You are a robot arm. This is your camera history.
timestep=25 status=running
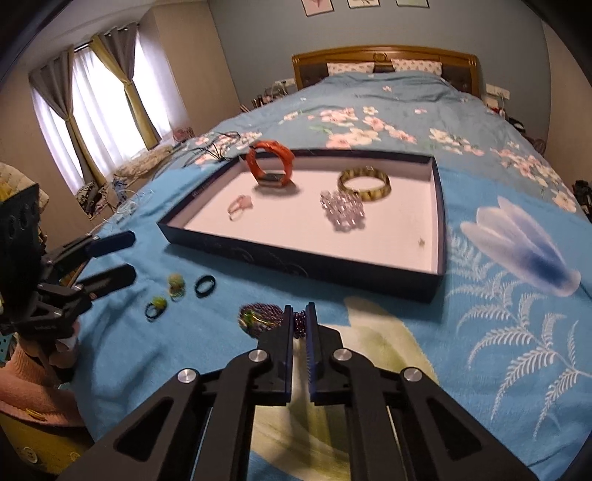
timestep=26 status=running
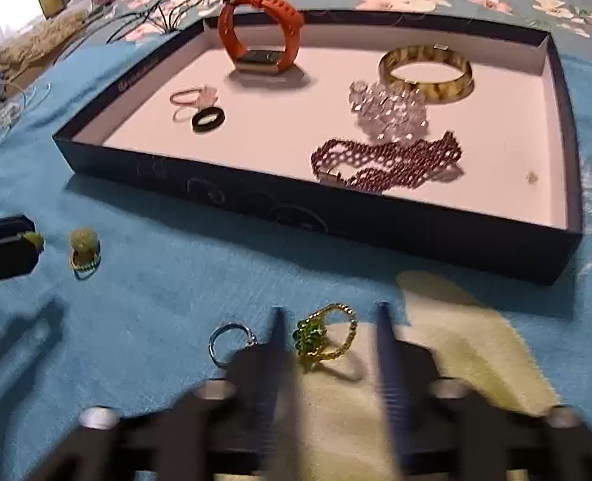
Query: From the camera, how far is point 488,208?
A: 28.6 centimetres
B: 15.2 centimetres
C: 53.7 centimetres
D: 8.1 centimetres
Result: B
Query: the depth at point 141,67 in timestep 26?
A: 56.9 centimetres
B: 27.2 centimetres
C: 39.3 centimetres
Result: B
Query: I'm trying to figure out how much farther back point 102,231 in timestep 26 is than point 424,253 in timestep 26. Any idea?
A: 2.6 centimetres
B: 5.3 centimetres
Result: B
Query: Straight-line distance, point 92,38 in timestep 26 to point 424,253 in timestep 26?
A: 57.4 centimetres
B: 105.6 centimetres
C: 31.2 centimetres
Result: B
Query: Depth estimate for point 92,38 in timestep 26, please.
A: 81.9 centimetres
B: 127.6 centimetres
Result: A
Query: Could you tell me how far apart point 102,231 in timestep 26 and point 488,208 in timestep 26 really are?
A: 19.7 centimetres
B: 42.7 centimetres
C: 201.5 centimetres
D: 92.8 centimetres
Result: A
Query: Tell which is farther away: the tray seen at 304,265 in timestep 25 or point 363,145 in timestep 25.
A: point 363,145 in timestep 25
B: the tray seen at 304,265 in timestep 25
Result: A
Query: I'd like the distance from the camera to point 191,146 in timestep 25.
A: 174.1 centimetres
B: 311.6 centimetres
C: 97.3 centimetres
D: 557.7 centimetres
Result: C
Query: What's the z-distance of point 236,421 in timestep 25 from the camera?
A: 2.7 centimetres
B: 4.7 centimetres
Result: B
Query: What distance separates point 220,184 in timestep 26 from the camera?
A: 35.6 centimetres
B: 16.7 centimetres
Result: B
